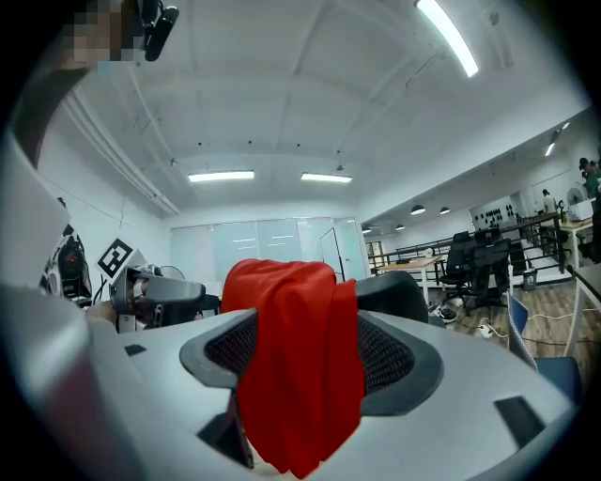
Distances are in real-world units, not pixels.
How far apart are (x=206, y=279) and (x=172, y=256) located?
1.069 m

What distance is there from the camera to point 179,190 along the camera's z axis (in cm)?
293.1

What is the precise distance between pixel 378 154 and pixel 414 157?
108.9 cm

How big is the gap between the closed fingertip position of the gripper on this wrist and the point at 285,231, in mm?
3761

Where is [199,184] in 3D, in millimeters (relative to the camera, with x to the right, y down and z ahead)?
(-2665, -1452, 3045)

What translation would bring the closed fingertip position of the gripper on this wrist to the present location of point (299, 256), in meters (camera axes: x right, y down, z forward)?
(-0.093, 0.362, 3.711)

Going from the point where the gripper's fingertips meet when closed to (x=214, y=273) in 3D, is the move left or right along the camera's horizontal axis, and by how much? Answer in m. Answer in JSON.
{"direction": "left", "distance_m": 2.117}

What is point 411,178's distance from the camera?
2745 millimetres

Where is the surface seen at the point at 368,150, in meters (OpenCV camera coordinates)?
(1.785, -2.445, 3.266)

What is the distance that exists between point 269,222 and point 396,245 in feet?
22.284

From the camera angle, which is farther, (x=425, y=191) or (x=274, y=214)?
(x=274, y=214)

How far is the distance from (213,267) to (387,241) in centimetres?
788.0

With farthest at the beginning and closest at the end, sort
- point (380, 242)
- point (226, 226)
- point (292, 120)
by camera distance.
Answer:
point (380, 242) → point (226, 226) → point (292, 120)

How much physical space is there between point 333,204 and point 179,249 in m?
4.600

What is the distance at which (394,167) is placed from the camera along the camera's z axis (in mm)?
3142

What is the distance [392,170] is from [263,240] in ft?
12.993

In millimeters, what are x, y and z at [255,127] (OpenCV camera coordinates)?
(-936, -2268, 2308)

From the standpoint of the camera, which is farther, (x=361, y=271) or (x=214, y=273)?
(x=361, y=271)

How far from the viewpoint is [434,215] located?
465.3 cm

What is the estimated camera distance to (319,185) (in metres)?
4.233

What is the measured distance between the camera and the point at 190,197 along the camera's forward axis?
3.160 m

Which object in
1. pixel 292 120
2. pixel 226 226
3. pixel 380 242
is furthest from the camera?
pixel 380 242

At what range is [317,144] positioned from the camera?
9.852 feet

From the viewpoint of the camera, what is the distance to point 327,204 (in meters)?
4.413

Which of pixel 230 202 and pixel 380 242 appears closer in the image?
pixel 230 202

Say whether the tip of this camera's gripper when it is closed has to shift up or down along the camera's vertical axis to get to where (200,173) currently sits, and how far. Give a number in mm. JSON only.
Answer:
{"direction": "up", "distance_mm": 1279}

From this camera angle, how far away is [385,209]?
11.817 feet
